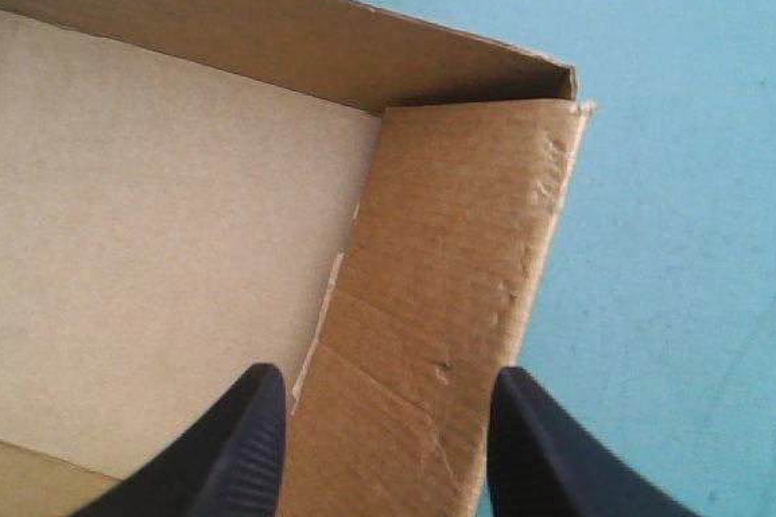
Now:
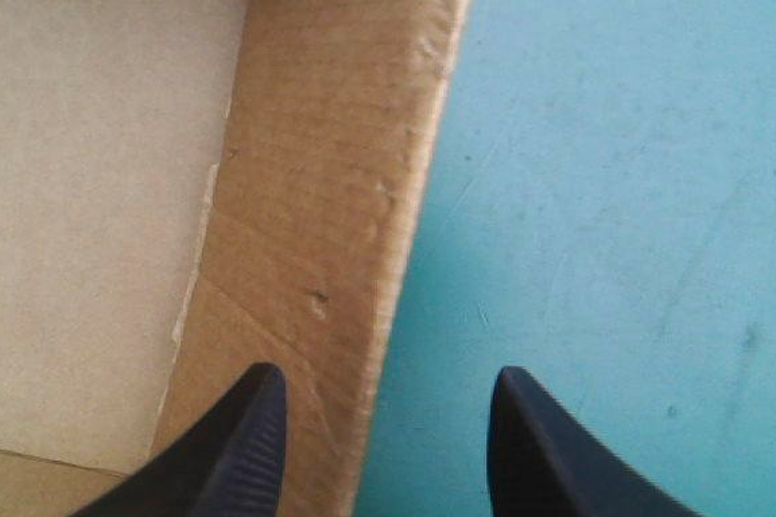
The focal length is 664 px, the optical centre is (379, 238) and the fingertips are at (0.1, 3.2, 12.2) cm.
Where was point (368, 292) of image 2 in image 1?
[490, 365]
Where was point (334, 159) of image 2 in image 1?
[460, 261]
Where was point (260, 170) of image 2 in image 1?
[388, 263]
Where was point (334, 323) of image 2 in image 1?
[457, 388]
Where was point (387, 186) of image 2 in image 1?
[507, 286]
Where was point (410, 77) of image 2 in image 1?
[528, 209]
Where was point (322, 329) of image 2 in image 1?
[445, 392]
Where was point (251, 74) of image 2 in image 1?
[381, 188]
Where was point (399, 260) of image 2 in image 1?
[516, 342]
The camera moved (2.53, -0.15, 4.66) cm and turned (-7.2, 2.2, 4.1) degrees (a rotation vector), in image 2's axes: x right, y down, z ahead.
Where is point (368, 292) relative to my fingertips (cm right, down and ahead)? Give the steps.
Match in image 1: (490, 365)
Lens distortion: small
With the camera's turn undone = (490, 365) rotated by (7.2, -2.2, -4.1) degrees = (468, 273)
Shift in x = 468 - 368 = 100 px
Pixels from centre = 468 - 379 = 89 px
Depth = (focal length * move right - pixels from centre * move ahead) / shift = (664 * 2.53 - 89 * 4.66) / 100 = (1679.92 - 414.74) / 100 = 1265.18 / 100 = 12.7 cm
Right of the camera = (x - centre x) * depth / focal length = (368 - 379) * 12.7 / 664 = -0.2 cm
Down from the camera = (y - centre y) * depth / focal length = (292 - 238) * 12.7 / 664 = 1.0 cm
From the fingertips = (right, down, depth) - fingertips = (-0.2, 1.0, 12.7) - (0.1, 3.2, 12.2) = (-0.3, -2.2, 0.5) cm
Between the fingers? no
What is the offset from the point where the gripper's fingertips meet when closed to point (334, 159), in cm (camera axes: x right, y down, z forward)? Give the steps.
Match in image 1: (460, 261)
Lens distortion: small
With the camera's turn undone = (460, 261) rotated by (7.2, -2.2, -4.1) degrees = (433, 173)
Shift in x = 433 - 334 = 99 px
Pixels from centre = 433 - 379 = 54 px
Depth = (focal length * move right - pixels from centre * move ahead) / shift = (664 * 2.53 - 54 * 4.66) / 99 = (1679.92 - 251.64) / 99 = 1428.28 / 99 = 14.4 cm
Right of the camera = (x - centre x) * depth / focal length = (334 - 379) * 14.4 / 664 = -1.0 cm
Down from the camera = (y - centre y) * depth / focal length = (159 - 238) * 14.4 / 664 = -1.7 cm
From the fingertips = (right, down, depth) - fingertips = (-1.0, -1.7, 14.4) - (0.1, 3.2, 12.2) = (-1.1, -4.9, 2.2) cm
Between the fingers? no
